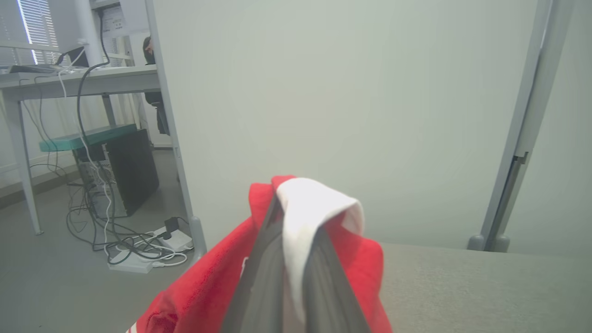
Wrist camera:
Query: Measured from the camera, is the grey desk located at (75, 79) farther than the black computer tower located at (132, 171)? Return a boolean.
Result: False
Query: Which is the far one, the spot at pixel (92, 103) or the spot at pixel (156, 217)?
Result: The spot at pixel (92, 103)
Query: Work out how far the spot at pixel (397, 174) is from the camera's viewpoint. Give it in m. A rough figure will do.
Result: About 0.67 meters
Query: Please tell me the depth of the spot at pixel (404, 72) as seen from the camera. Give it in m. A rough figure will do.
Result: About 0.57 meters
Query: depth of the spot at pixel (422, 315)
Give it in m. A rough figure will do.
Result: About 0.30 meters
